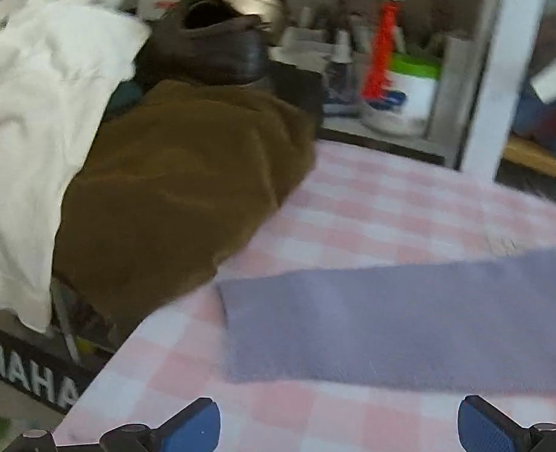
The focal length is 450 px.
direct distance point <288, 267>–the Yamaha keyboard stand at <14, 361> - 62 centimetres
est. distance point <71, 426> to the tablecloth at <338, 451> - 12 centimetres
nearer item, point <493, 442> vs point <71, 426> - point <493, 442>
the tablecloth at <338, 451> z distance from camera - 18 centimetres
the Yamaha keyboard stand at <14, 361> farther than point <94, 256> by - 40 centimetres
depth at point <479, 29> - 45 centimetres
